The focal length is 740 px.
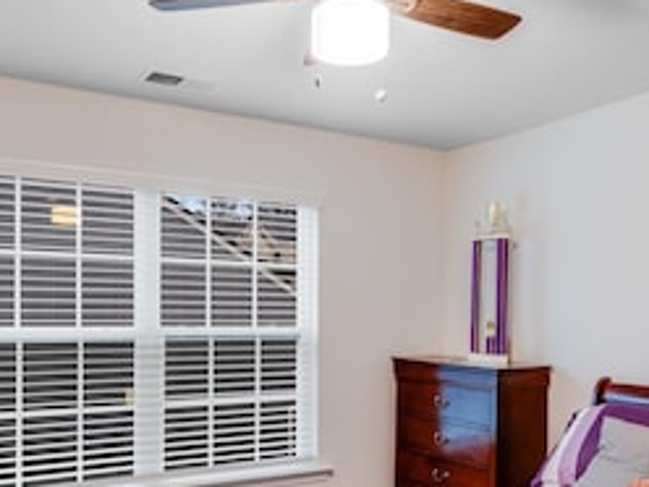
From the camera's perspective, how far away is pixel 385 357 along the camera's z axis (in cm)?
423

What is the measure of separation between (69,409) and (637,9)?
2818 millimetres

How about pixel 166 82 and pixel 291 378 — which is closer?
pixel 166 82

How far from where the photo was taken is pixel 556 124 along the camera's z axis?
3888 millimetres

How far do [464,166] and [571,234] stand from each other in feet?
3.03

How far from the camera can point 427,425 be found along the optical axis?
3907mm

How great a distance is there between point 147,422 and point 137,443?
0.37 ft

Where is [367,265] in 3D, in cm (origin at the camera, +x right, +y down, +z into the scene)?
(25, 15, 423)

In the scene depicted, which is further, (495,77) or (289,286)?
(289,286)

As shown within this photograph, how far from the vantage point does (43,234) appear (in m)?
3.38

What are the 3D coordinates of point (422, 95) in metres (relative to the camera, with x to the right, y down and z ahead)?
(0.45, -0.66, 3.50)

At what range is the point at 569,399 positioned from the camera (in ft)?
11.9

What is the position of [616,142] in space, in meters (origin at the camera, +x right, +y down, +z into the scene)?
(1.38, -0.45, 3.57)

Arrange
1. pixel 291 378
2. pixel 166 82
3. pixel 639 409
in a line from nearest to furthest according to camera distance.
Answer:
1. pixel 639 409
2. pixel 166 82
3. pixel 291 378

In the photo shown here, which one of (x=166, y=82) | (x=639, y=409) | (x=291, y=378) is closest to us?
(x=639, y=409)

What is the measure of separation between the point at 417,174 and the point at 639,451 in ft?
7.49

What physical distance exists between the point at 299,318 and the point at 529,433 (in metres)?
1.37

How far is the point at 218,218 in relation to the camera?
384 centimetres

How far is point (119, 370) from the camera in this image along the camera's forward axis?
350 centimetres

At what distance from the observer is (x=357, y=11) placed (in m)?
1.98

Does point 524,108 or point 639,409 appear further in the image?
point 524,108

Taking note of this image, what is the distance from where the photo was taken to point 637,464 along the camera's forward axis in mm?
2562

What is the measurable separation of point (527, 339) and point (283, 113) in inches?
68.2
